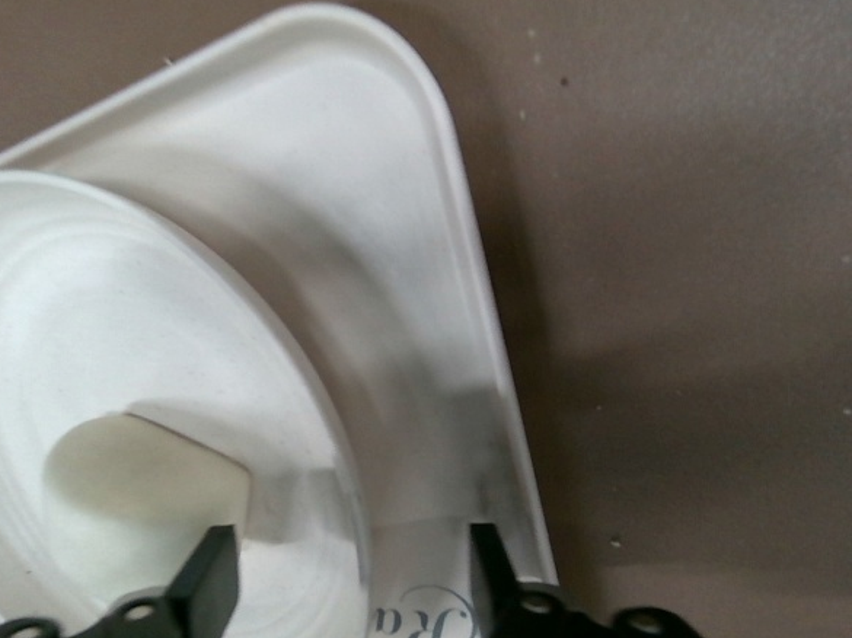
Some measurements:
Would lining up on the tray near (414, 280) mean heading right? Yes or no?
Yes

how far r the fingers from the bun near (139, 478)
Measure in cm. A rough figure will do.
7 cm.

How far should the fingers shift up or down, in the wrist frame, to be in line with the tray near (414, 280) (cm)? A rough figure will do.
Around 8 cm up, I think.

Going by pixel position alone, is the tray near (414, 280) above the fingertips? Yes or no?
Yes.

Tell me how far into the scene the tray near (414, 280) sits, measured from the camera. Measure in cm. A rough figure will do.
14 cm, roughly.

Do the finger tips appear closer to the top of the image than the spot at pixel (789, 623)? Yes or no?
Yes.

